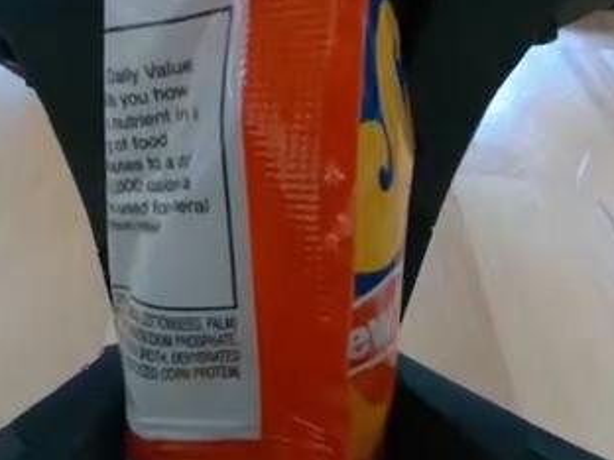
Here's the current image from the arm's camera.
depth from camera for point (x=140, y=207)
In m, please.
Answer: 0.08 m.
What's the z-distance of point (x=449, y=44) from the camera, in m?
Answer: 0.11 m.
From the camera's point of view, is point (x=248, y=4) more than 0.055 m away? Answer yes or no.
Answer: Yes.
Quick one: depth of point (x=201, y=148), in m?
Answer: 0.07 m.
Looking at this photo, what's the depth of point (x=16, y=390), in m?
Answer: 0.20 m.
Q: distance between point (x=449, y=44) and point (x=16, y=390), in m?
Answer: 0.17 m.
Length of the straight line joining point (x=286, y=173) and point (x=248, y=4), in m?
Answer: 0.02 m.
